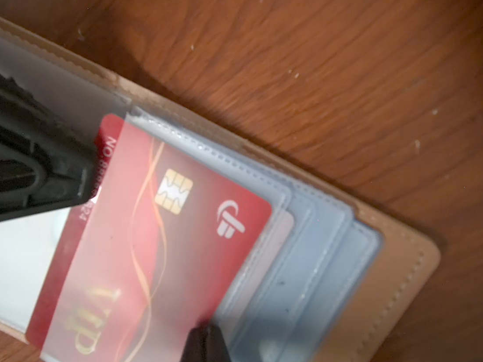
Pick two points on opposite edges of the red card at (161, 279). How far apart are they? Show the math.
Actual size ≈ 4.6 cm
Edge pixels: (83, 236), (215, 310)
Size in pixels = √((215 - 83)² + (310 - 236)²) = 151 px
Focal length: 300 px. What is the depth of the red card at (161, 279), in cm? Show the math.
Distance from the camera = focal length · actual size / size in pixels = 300 · 4.6 / 151 = 9.1 cm
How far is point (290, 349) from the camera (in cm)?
8.9
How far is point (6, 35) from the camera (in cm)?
9.5
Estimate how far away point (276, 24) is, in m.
0.084
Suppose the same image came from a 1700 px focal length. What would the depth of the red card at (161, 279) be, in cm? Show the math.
Distance from the camera = focal length · actual size / size in pixels = 1700 · 4.6 / 151 = 51.8 cm
